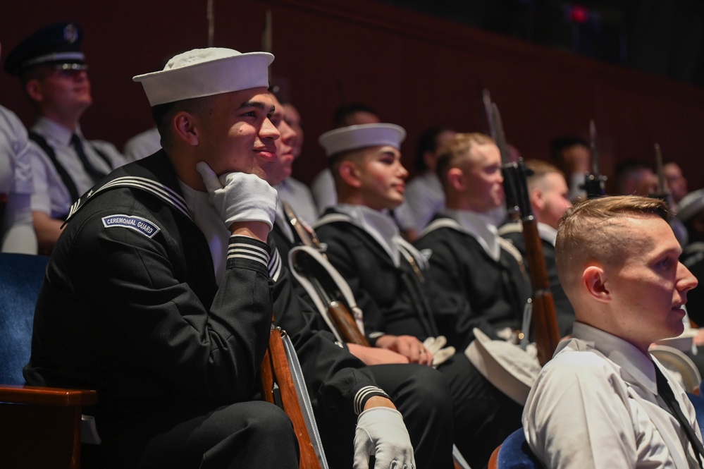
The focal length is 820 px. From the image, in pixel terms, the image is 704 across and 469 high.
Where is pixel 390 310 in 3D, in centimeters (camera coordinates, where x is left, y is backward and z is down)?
(-16, -347, 32)

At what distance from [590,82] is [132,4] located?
413 centimetres

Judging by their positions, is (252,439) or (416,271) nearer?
(252,439)

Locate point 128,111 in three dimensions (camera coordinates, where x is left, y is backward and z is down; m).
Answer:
(1.26, -4.63, -0.69)

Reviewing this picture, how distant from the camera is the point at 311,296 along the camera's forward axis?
288 cm

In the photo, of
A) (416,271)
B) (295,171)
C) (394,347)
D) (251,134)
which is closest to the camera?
(251,134)

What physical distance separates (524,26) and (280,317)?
515 centimetres

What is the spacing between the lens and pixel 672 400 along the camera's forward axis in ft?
5.90

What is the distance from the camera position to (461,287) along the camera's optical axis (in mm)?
3883

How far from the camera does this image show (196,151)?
2.19 metres

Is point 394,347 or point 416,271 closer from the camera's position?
point 394,347

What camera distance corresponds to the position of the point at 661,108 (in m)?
7.64

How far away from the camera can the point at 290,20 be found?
5.33 meters

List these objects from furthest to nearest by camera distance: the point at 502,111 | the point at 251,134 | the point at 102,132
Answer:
1. the point at 502,111
2. the point at 102,132
3. the point at 251,134

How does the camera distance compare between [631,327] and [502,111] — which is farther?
[502,111]

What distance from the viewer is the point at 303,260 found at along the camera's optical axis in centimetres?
296

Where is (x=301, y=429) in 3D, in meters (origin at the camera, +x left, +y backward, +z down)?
(0.12, -2.01, 0.47)

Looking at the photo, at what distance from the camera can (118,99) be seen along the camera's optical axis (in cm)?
459

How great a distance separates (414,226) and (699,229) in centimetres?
195

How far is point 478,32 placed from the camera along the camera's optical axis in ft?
20.9

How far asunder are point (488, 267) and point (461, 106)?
2563 millimetres

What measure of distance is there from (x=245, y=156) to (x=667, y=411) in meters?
1.19

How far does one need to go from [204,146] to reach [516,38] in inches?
196
